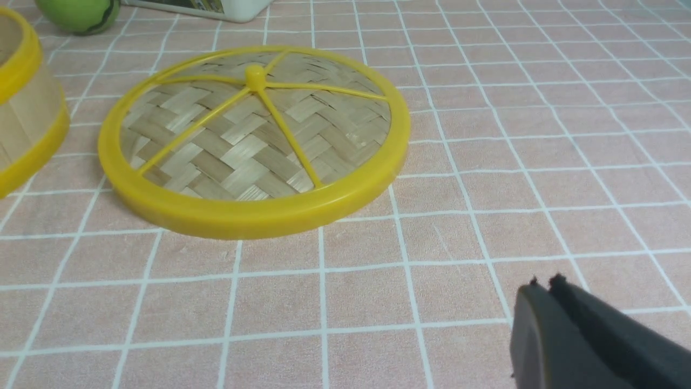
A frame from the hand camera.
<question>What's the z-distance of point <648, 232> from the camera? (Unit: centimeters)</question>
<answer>29.9cm</answer>
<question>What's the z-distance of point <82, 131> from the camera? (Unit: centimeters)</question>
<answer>38.8cm</answer>
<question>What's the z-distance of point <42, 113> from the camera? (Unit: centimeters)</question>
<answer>35.5cm</answer>
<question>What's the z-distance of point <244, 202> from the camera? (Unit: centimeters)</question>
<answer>29.6cm</answer>
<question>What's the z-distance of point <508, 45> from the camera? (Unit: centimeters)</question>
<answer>48.1cm</answer>
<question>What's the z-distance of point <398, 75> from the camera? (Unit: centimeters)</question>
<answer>44.4cm</answer>
